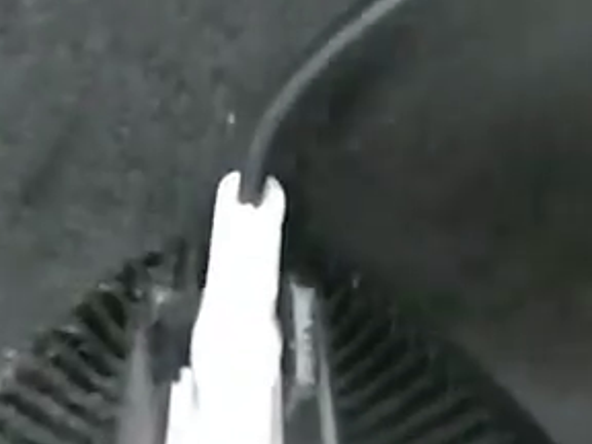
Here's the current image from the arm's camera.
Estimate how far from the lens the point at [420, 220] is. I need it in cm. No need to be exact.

around 12 cm

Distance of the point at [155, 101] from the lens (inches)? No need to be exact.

around 4 in

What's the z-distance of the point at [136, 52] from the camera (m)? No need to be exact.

around 0.11 m

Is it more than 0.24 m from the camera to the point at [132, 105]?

nope

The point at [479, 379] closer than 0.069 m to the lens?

nope

